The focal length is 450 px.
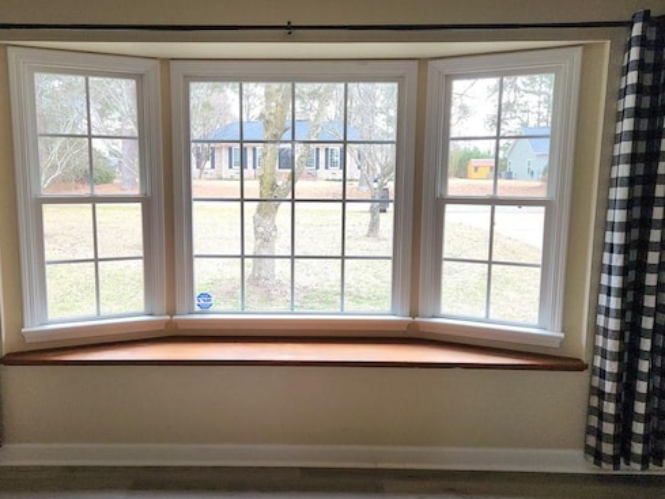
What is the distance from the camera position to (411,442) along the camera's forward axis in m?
2.26

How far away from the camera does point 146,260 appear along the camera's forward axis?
7.56 ft

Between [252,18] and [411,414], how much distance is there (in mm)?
1989

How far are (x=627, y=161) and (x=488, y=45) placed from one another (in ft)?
2.54

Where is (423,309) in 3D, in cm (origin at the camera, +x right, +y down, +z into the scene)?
(47, 32, 244)

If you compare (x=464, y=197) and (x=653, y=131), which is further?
(x=464, y=197)

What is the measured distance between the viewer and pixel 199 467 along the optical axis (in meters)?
2.16

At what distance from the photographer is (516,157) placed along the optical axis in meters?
2.27

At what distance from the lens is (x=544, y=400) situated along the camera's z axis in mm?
2254

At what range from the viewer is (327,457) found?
2230 millimetres

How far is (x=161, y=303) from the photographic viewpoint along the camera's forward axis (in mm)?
2334

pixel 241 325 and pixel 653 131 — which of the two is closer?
pixel 653 131

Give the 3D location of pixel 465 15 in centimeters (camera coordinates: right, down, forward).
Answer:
(58, -103, 204)

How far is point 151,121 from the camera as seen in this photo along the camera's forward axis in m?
2.21

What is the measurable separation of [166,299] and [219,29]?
1.35m

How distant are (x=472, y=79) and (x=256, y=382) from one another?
1820 mm

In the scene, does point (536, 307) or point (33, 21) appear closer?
point (33, 21)

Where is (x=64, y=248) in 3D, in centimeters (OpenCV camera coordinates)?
(-134, -1, 216)

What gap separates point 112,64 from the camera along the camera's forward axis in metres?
2.11

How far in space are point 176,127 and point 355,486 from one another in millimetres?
1927

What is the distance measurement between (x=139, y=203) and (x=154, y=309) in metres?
0.56
